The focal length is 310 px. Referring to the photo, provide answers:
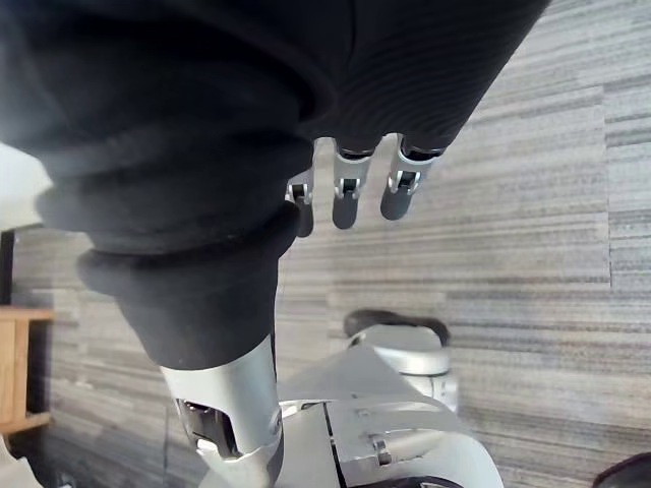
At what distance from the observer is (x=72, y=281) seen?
0.904m

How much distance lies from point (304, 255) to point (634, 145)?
1.685 feet

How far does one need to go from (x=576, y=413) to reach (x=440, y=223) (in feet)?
1.074

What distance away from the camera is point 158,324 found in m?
0.060

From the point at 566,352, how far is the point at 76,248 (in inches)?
46.17

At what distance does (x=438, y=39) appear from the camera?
0.064 m

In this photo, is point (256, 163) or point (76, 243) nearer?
point (256, 163)

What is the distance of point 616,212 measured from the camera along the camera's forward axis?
41.1 centimetres

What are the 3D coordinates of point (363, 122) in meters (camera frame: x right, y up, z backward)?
(0.014, 0.040, -0.094)

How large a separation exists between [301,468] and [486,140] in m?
0.520

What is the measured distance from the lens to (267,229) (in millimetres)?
63

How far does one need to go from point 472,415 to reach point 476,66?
21.13 inches

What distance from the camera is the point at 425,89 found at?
0.262 ft

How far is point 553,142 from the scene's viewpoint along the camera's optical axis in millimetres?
442

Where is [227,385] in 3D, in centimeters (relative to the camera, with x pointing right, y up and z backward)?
(-2.0, -3.0, -6.8)

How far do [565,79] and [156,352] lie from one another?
607 mm

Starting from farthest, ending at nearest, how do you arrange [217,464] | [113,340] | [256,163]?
[113,340] → [217,464] → [256,163]

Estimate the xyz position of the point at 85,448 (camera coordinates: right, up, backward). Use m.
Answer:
(-0.652, -0.549, -0.846)

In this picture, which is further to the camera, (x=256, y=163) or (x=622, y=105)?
(x=622, y=105)

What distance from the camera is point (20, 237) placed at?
3.421ft

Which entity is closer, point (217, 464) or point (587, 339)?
point (217, 464)

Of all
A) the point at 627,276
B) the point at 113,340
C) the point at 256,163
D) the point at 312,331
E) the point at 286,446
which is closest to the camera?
the point at 256,163

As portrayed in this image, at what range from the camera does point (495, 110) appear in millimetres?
474
